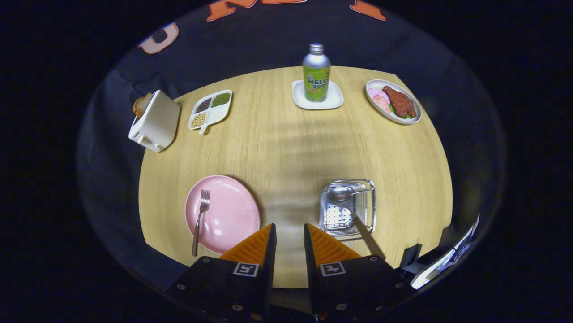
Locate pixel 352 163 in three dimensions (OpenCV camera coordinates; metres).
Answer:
(0.139, -0.009, 0.307)

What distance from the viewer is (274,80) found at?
0.417 meters

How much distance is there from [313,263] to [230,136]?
0.373m

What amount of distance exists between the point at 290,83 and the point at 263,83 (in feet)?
0.314

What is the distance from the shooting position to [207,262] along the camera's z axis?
0.061m

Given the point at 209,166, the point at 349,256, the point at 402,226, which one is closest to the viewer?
the point at 349,256

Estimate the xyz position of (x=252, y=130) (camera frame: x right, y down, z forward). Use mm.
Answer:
(-96, -108, 358)

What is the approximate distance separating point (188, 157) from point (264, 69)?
0.529 meters

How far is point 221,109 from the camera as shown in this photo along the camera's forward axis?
14.92 inches

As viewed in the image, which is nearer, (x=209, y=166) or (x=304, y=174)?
(x=304, y=174)

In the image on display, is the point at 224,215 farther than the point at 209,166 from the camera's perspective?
No

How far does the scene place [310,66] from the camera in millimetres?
236

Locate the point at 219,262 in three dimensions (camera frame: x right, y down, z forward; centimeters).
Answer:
(-4.4, 6.8, 6.5)

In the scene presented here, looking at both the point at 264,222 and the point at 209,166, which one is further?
the point at 209,166

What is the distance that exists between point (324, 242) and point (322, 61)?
1.117ft

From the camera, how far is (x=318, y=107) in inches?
13.67

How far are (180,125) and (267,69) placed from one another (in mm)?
460

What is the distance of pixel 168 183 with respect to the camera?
34.6 centimetres

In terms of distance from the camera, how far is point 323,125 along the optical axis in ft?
1.115

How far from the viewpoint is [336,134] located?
1.080ft

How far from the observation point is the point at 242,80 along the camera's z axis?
444 millimetres

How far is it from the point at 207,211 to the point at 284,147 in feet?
0.851

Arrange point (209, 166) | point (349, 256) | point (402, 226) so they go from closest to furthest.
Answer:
point (349, 256) → point (402, 226) → point (209, 166)
